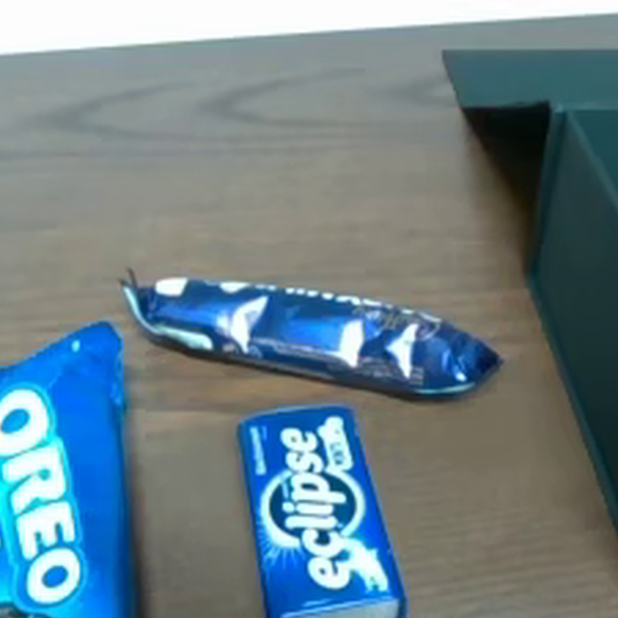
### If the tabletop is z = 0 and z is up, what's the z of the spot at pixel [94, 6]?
21 mm

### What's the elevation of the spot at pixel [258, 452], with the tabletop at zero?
23 mm

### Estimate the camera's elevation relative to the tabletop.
233 mm

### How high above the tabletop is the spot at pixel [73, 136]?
0 mm

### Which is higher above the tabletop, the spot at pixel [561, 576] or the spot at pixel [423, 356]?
the spot at pixel [423, 356]

